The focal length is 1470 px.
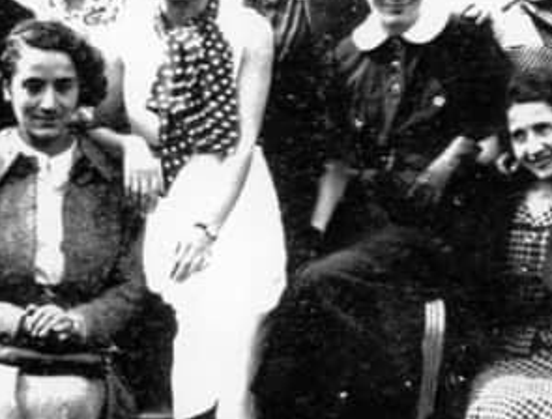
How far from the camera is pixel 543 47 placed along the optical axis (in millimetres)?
3835

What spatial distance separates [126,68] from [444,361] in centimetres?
106

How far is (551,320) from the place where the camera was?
3.51 m

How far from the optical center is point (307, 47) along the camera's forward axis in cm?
374

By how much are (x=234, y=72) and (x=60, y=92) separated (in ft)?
1.63

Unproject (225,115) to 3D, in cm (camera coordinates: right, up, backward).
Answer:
(-12, 23, -355)

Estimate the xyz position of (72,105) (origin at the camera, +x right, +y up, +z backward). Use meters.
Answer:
(-0.46, 0.23, -3.26)

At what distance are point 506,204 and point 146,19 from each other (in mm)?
994

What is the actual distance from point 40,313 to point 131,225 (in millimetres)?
340

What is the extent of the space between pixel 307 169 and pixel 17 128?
77 centimetres

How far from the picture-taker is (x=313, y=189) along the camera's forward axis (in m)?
3.71

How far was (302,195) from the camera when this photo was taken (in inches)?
147

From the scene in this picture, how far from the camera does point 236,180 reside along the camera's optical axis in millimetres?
3527

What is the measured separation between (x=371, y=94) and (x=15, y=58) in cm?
92

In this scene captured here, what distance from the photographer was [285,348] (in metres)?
3.50

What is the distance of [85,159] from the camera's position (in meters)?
3.32

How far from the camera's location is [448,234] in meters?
3.64

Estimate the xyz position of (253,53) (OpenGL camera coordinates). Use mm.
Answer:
(-54, 379, -3548)
